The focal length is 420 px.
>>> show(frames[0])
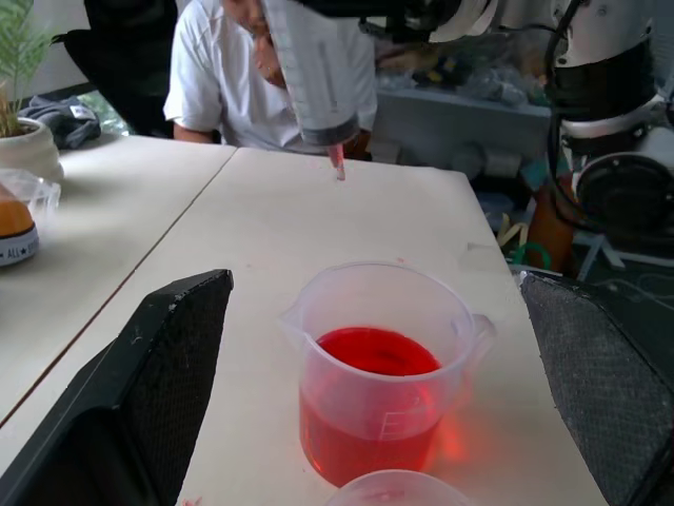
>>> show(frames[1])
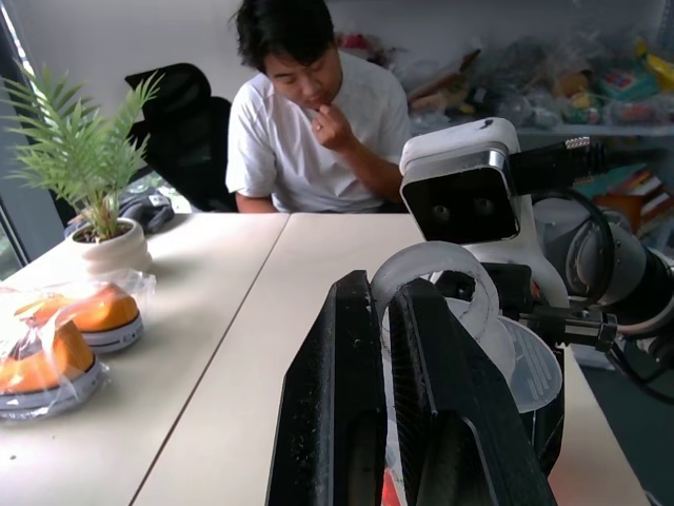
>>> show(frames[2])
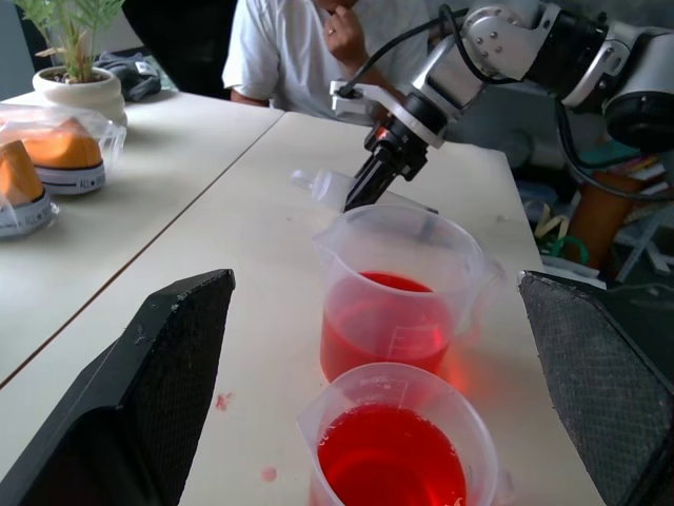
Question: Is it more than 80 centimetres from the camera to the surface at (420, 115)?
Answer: No

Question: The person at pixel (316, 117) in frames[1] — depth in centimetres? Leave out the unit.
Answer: 88.4

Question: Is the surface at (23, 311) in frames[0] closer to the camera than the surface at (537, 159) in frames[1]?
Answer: No

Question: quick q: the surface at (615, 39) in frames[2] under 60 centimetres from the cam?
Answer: Yes

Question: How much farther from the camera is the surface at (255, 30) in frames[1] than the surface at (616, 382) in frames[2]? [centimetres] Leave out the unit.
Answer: 71.0

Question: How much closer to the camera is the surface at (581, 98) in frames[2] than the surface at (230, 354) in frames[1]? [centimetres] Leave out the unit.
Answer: 11.5

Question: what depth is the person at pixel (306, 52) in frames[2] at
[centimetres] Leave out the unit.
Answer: 88.5

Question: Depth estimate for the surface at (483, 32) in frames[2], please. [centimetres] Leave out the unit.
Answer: 31.9

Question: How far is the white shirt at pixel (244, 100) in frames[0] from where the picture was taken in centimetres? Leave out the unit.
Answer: 88.9

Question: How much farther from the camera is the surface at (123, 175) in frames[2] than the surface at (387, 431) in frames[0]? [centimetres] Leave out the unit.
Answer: 27.1

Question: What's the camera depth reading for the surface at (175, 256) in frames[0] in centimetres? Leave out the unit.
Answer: 41.1

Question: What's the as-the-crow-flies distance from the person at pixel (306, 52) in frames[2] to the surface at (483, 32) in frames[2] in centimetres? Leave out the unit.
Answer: 65.0

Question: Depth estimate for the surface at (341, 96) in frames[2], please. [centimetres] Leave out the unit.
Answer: 39.3

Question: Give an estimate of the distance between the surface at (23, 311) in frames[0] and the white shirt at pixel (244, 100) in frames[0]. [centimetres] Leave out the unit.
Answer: 68.0

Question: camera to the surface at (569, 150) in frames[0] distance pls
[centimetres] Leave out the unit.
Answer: 30.4

